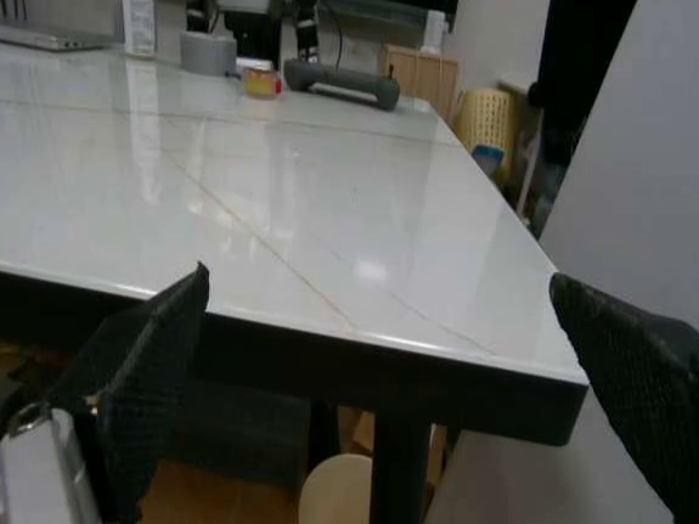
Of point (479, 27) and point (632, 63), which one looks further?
point (479, 27)

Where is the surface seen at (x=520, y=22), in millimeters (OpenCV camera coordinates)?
(975, -1023, 2292)

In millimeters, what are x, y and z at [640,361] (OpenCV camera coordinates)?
(64, 17, 88)

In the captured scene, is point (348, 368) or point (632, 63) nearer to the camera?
point (348, 368)

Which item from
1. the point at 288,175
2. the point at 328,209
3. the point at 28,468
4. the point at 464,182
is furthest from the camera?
the point at 464,182

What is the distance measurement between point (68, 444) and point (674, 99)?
53.1cm

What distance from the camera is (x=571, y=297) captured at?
0.113 meters

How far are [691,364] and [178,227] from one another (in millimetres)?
248

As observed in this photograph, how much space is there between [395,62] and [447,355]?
2127 mm

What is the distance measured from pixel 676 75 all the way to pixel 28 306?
0.564 metres

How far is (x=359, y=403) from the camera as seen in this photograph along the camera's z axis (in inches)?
8.46

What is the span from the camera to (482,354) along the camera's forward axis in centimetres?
19.9

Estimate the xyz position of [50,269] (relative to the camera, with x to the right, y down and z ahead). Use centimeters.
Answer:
(-15.2, 0.3, 19.4)

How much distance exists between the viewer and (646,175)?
0.430 metres

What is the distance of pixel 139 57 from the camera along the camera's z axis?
0.740 meters

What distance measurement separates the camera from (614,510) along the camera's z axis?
0.390 m

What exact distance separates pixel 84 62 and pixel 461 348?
711 mm

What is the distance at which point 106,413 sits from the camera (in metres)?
0.067

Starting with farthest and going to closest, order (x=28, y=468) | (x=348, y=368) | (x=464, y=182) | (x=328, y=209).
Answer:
(x=464, y=182) > (x=328, y=209) > (x=348, y=368) > (x=28, y=468)

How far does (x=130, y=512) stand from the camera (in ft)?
0.241

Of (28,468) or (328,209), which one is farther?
(328,209)

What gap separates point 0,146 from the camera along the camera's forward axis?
0.307 m

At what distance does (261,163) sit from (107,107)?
0.712ft
